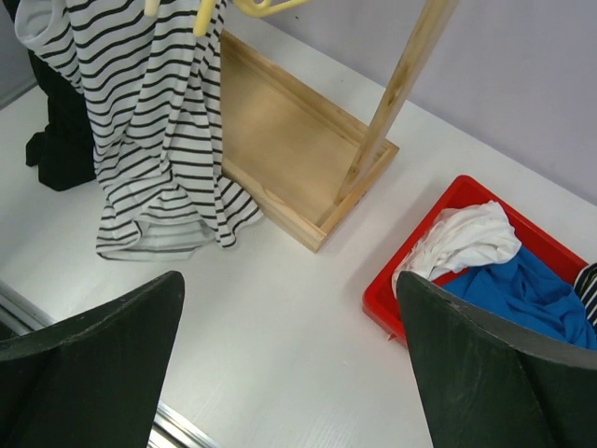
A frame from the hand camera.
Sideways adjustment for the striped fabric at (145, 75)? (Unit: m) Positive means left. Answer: 0.193
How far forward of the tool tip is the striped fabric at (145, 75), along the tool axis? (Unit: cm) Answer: 37.4
